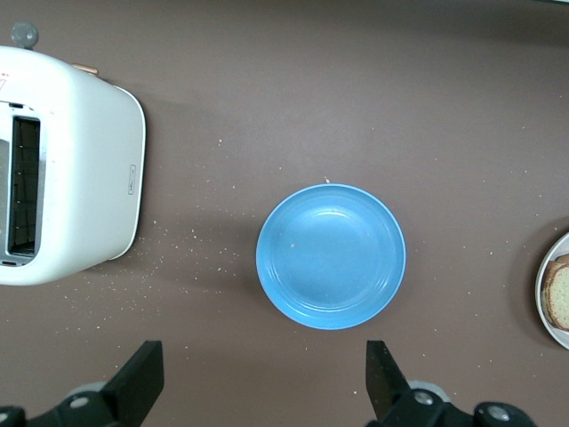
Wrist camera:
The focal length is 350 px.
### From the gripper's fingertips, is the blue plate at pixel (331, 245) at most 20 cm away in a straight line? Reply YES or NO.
NO.

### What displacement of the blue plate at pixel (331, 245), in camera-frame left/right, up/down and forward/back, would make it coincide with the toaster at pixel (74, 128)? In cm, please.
25.6 cm to the left, 12.0 cm up and 16.2 cm back.

